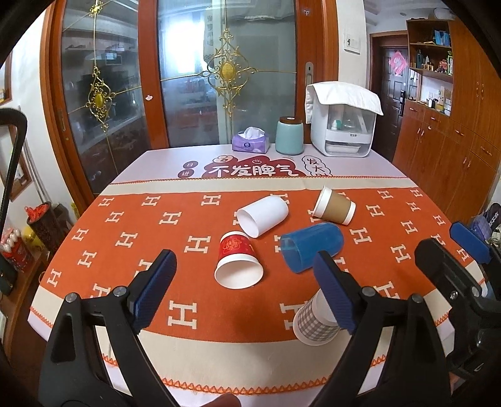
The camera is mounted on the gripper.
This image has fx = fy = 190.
> If the arm drove the camera straight at either of the teal canister or the white cup at column 262, row 216 at the same speed, which would leave less time to stop before impact?
the white cup
> If the two were slid sideways, each keeping its distance from the camera, until they overlapped in the picture, which of the grey checked cup at column 313, row 322 or the white cup at column 262, row 216 would be on top?
the grey checked cup
